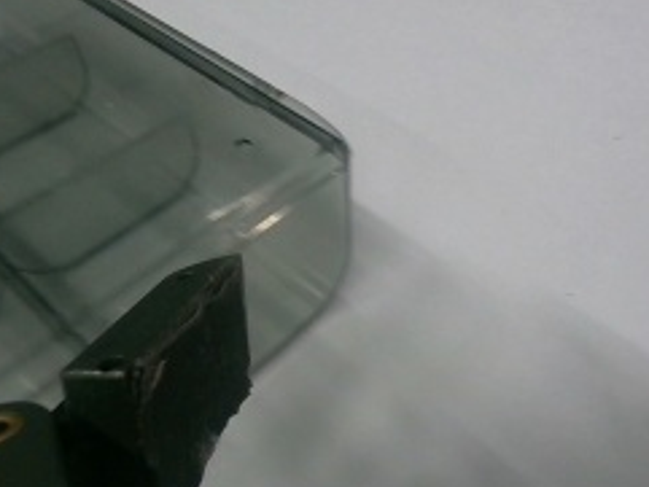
### The point at (82, 117) closer than 90 millimeters to the lens?
A) No B) Yes
A

### How far do you reckon the point at (340, 423) is from the point at (504, 300)?
A) 100 millimeters B) 17 millimeters C) 56 millimeters D) 31 millimeters
C

### Compute the depth of the point at (168, 418) in camera coordinates.
A) 44 millimeters B) 72 millimeters
B

